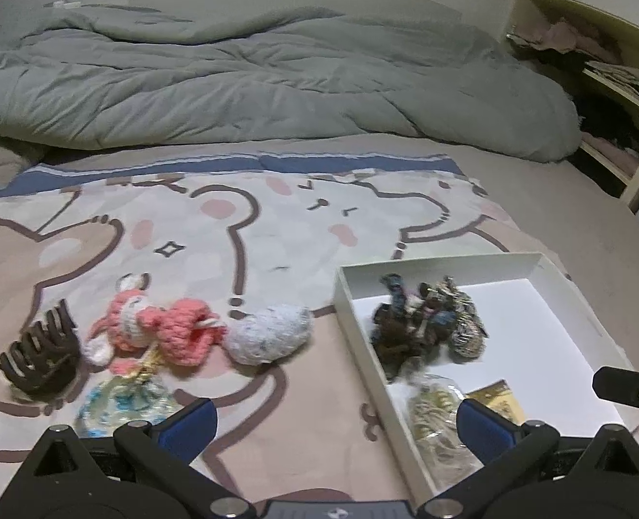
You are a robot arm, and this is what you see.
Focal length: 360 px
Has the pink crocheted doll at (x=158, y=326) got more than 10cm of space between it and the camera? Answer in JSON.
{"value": true}
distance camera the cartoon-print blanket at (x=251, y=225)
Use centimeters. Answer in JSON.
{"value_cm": 45.5}
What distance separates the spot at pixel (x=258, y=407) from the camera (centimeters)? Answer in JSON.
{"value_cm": 27.8}
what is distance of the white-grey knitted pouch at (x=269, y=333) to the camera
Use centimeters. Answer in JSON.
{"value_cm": 29.5}
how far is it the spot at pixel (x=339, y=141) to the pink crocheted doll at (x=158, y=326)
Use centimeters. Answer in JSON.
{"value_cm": 57.6}
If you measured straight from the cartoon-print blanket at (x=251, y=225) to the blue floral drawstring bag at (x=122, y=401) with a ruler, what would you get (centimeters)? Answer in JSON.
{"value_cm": 27.8}
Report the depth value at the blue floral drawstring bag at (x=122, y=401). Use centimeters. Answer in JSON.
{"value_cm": 22.5}
